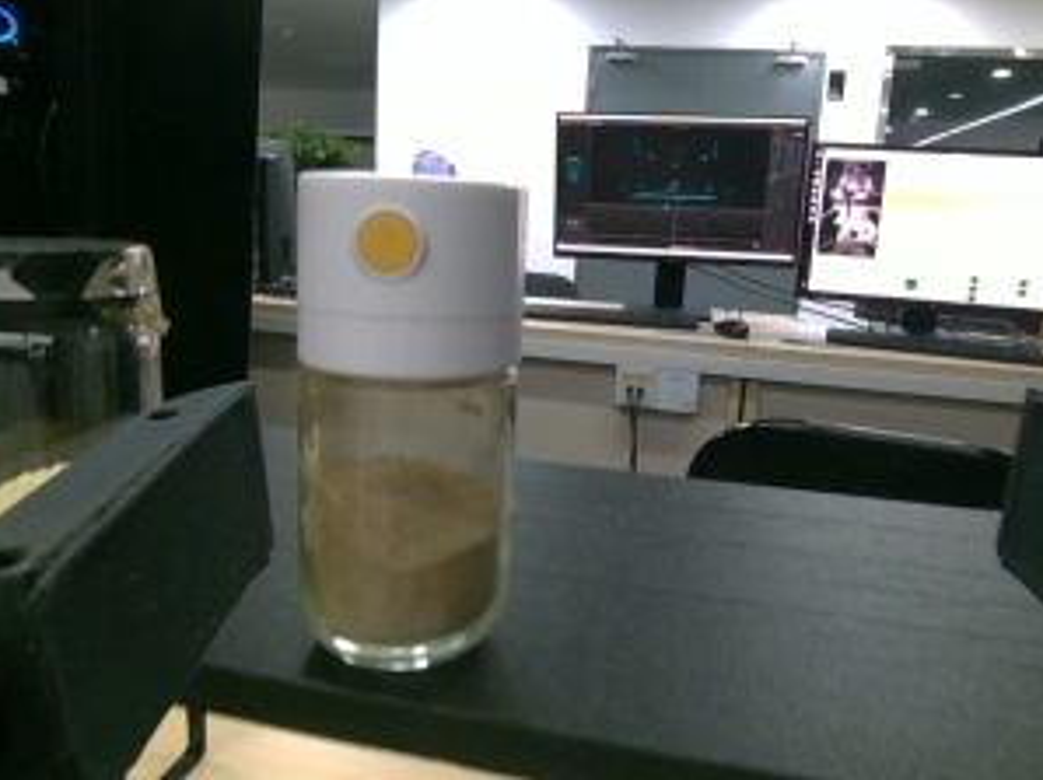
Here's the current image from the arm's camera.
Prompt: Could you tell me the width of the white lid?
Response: around 5.4 cm

